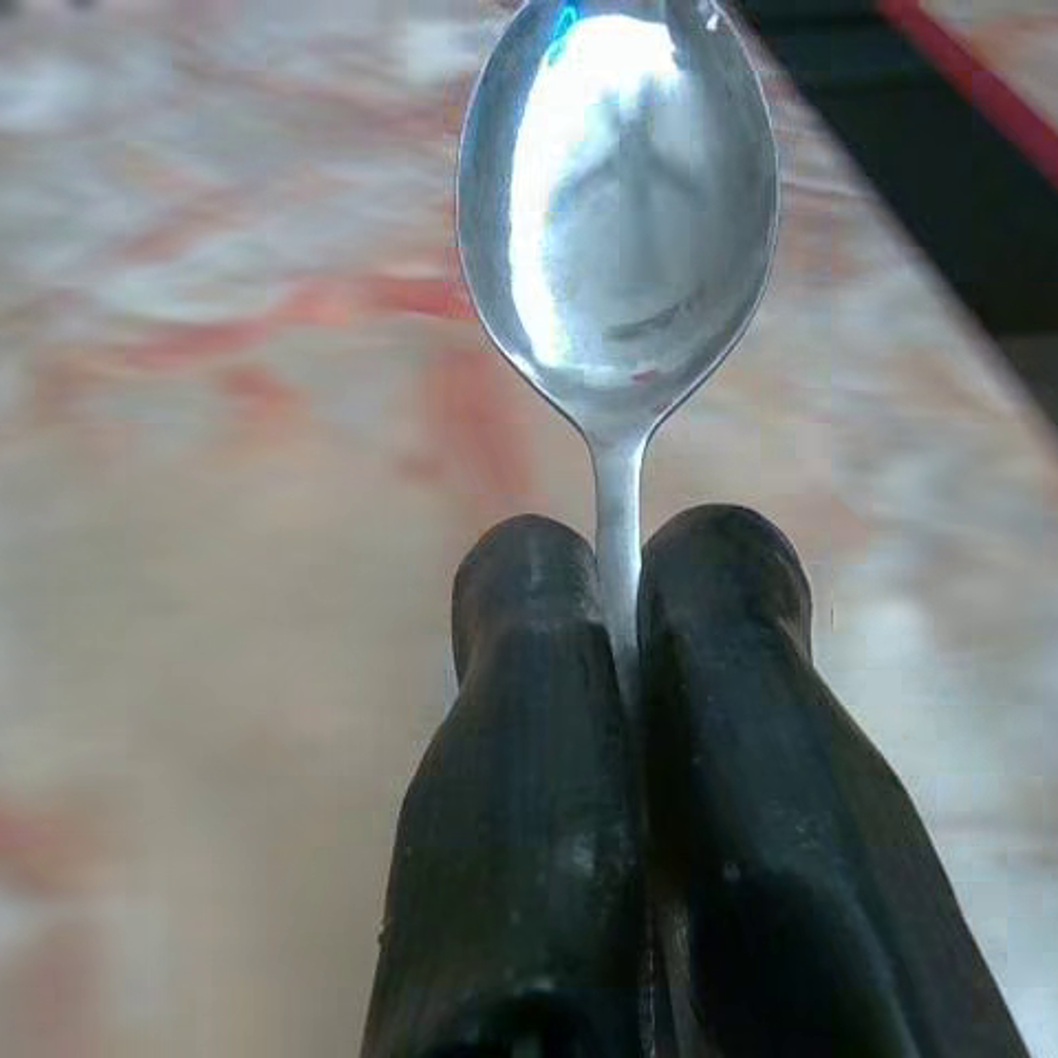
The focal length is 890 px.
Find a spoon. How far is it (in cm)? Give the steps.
Location: (618, 199)
Edge pixels: (483, 328), (746, 328)
Size in pixels = 746 - 483 = 263 px
True size ≈ 3.4 cm
Distance = focal length * true size / size in pixels = 890 * 3.4 / 263 = 11.5 cm
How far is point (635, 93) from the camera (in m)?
0.112
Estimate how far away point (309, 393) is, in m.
0.285
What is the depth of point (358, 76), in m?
0.489
